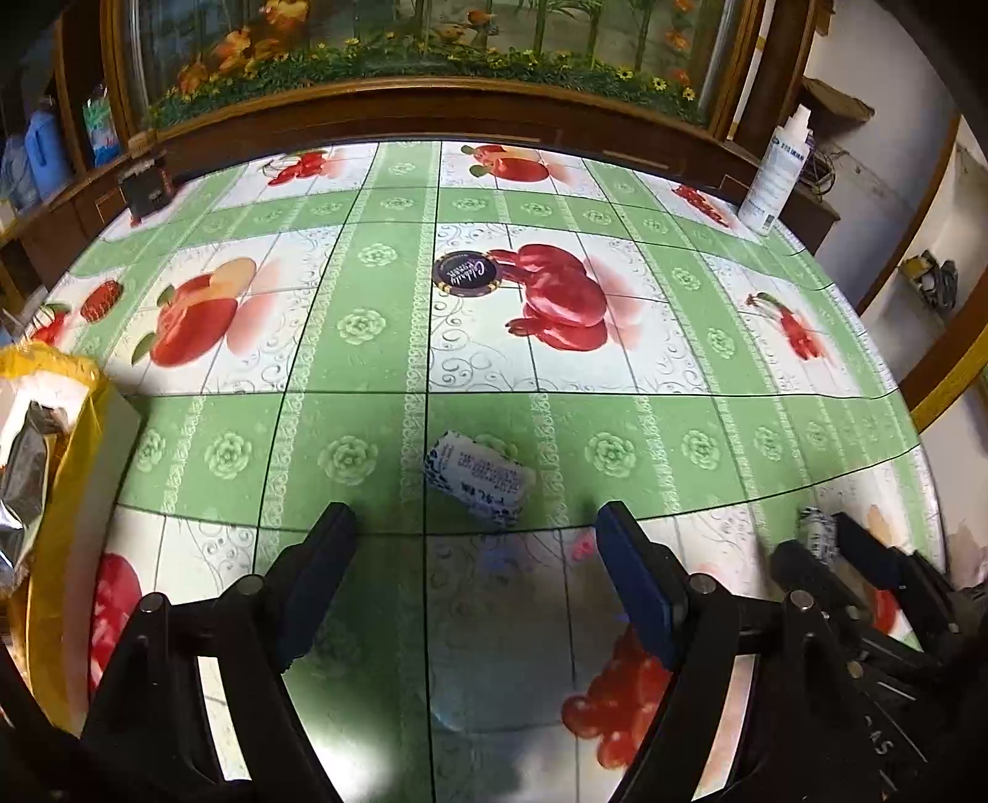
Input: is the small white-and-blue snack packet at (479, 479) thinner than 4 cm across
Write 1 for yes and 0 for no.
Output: 1
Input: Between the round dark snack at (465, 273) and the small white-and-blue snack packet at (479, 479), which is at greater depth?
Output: The round dark snack
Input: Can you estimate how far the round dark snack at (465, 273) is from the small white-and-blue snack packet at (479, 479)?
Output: About 12 cm
